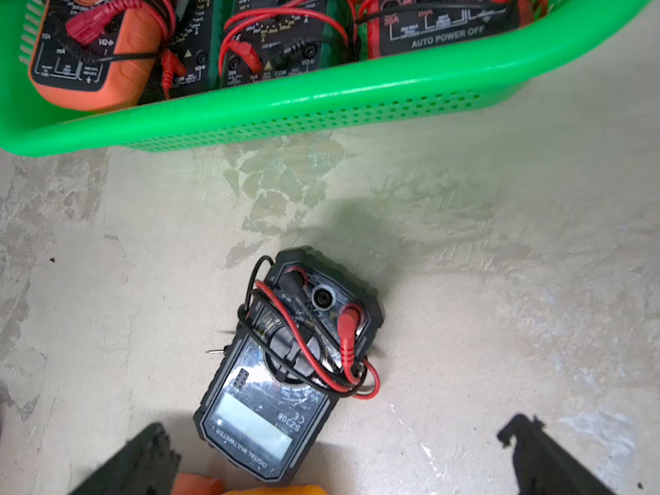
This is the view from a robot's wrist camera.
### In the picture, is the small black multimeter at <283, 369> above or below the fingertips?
In the picture, the small black multimeter at <283, 369> is above the fingertips.

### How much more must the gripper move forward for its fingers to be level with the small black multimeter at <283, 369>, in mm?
That'd be 79 mm.

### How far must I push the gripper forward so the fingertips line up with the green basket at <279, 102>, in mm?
Still 95 mm.

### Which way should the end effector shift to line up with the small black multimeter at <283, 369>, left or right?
Should be left.

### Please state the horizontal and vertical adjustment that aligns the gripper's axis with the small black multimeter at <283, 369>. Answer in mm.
The gripper should go 32 mm to the left and 53 mm down.

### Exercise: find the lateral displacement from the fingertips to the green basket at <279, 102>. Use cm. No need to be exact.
Approximately 3 cm to the left.

